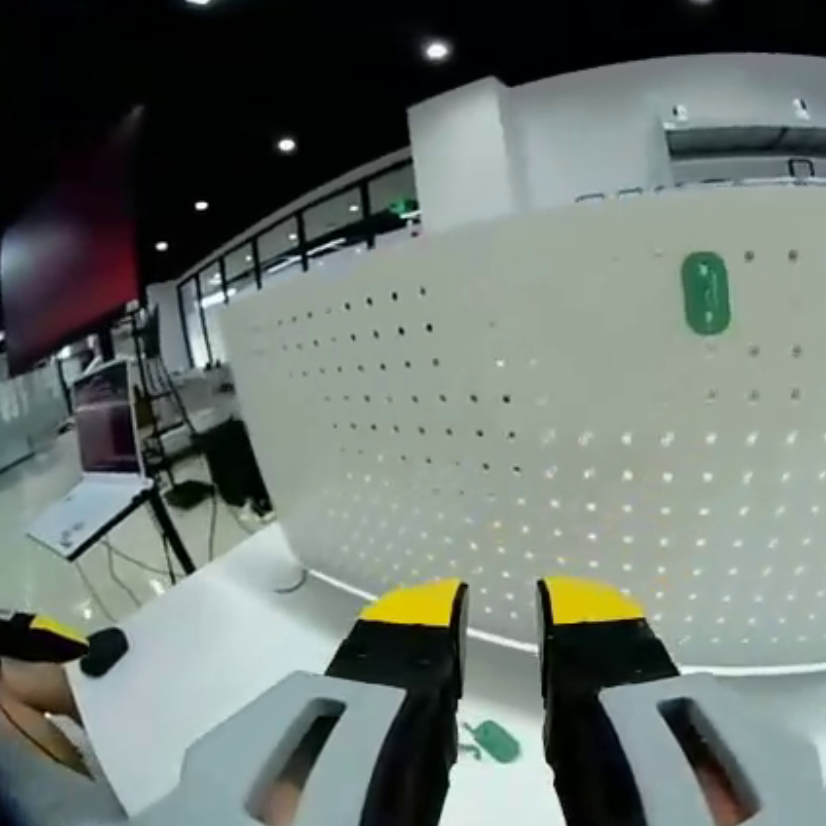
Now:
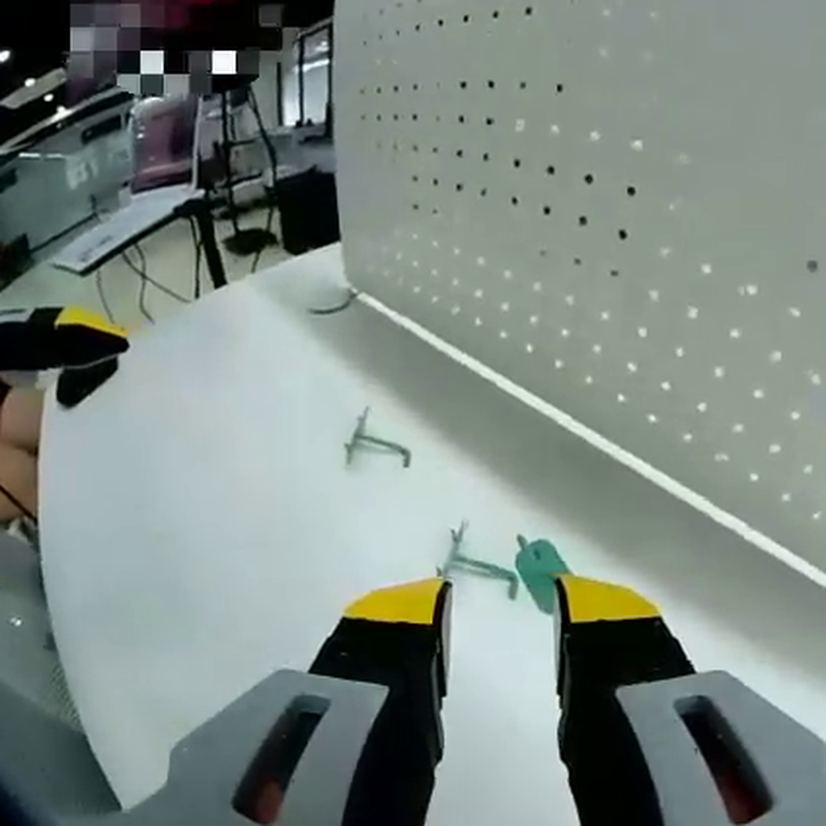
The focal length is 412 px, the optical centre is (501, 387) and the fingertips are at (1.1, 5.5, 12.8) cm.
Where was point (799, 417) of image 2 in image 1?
[665, 569]
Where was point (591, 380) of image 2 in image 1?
[512, 593]
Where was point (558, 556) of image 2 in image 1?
[503, 728]
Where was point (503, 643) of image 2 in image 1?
[478, 794]
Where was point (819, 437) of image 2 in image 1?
[688, 575]
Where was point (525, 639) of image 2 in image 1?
[493, 786]
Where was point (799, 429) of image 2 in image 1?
[670, 576]
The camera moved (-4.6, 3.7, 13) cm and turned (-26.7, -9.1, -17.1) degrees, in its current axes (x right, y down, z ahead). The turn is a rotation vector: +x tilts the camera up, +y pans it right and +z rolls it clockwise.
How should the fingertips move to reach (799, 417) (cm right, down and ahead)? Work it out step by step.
Match in image 1: (665, 569)
Lens distortion: too large to triangulate
Estimated depth ~ 18.0 cm
Right of the camera ~ 16.1 cm
Down from the camera ~ 1.6 cm
From the fingertips = (right, down, depth) - fingertips = (16.1, 1.6, 18.0) - (1.1, 5.5, 12.8) = (15.0, -3.9, 5.2) cm
Is that point where the fingertips would close? no
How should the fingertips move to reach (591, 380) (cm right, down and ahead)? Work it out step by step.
Match in image 1: (512, 593)
Lens distortion: too large to triangulate
Estimated depth ~ 27.5 cm
Right of the camera = (x - centre x) * depth / focal length = (591 - 501) * 27.5 / 412 = 6.0 cm
Down from the camera = (y - centre y) * depth / focal length = (380 - 387) * 27.5 / 412 = -0.5 cm
From the fingertips = (right, down, depth) - fingertips = (6.0, -0.5, 27.5) - (1.1, 5.5, 12.8) = (4.9, -6.0, 14.7) cm
Is that point where the fingertips would close? no
